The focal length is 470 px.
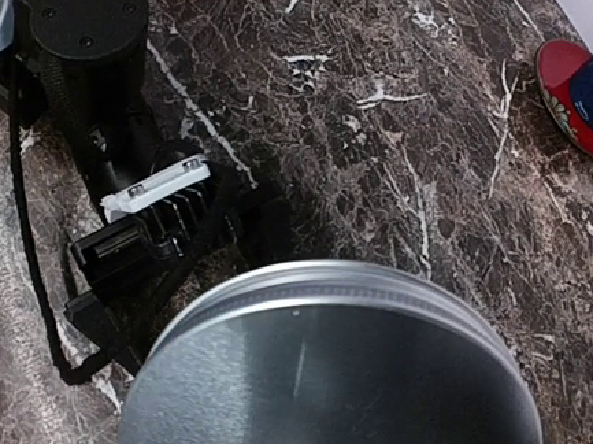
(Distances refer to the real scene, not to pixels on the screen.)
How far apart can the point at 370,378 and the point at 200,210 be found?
123 millimetres

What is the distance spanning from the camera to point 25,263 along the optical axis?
0.918ft

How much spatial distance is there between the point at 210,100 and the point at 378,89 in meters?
0.142

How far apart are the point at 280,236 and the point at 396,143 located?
0.162m

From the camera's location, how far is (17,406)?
0.250 metres

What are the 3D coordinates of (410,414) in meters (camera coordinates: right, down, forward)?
(0.019, 0.033, 0.073)

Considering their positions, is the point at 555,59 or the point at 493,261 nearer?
the point at 493,261

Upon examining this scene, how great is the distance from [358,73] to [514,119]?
16.2 centimetres

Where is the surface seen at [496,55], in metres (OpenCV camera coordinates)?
(0.206, -0.176, 0.438)

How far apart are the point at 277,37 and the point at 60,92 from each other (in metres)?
0.223

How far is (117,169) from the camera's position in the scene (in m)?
0.241

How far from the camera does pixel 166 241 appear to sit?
175 millimetres

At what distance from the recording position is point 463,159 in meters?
0.383

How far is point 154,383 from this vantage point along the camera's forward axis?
0.250ft

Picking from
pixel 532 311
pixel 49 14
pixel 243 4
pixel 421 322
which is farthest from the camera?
pixel 243 4

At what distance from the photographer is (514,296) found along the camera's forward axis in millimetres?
352

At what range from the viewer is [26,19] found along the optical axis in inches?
7.29

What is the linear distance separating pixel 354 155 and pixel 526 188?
16.8 centimetres

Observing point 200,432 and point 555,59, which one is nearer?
point 200,432

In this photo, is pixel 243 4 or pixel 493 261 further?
pixel 243 4

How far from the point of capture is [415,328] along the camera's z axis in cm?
7.1

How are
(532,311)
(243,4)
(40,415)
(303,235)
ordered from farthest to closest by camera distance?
(243,4) → (532,311) → (303,235) → (40,415)

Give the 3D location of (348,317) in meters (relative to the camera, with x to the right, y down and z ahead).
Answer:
(0.008, 0.015, 0.072)
